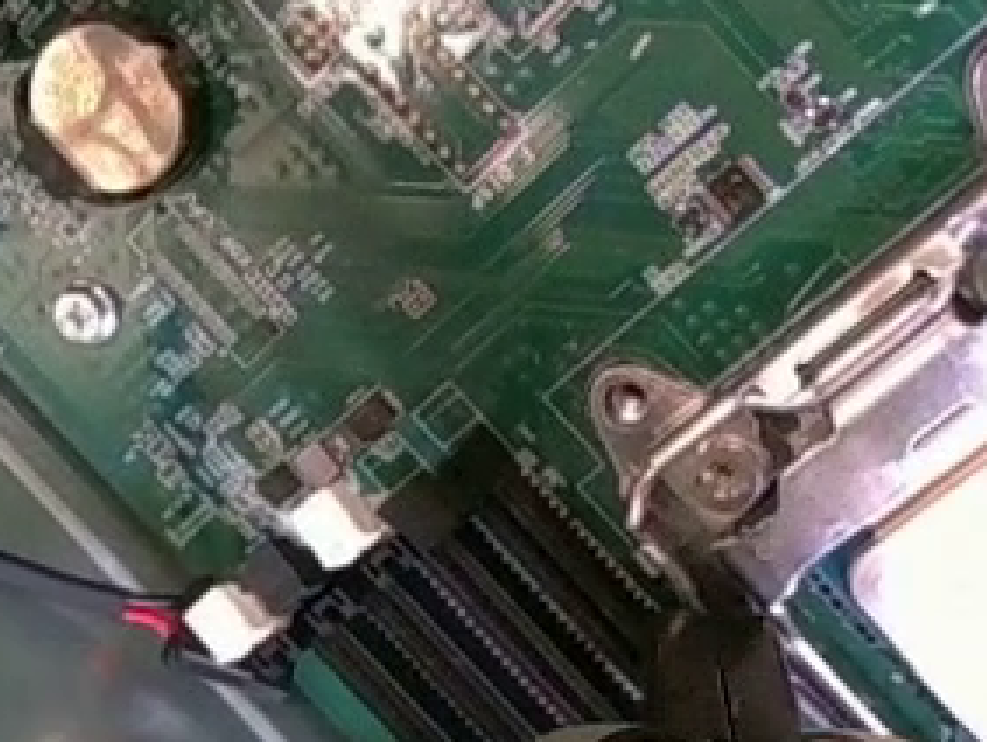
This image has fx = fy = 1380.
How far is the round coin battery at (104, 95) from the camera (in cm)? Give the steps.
True span ≈ 2.2 cm
Endpoints: (55, 35), (173, 177)
Apparent span = √((173 − 55)² + (177 − 35)²) = 185 px
Depth = focal length × true span ÷ apparent span = 1380 × 2.2 ÷ 185 = 16.4 cm
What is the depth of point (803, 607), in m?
0.16
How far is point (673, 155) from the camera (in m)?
0.15
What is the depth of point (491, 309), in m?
0.16
